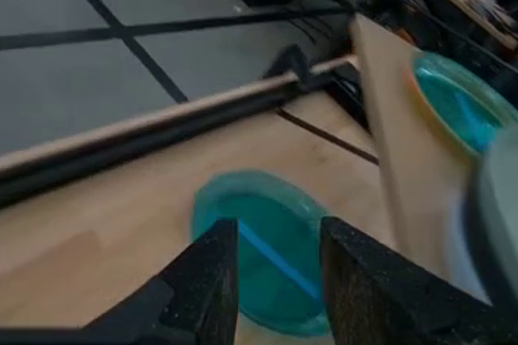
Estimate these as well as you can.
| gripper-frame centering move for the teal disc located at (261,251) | 0.005 meters to the right, 0.153 meters down |
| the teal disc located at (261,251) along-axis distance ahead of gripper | 0.254 meters |
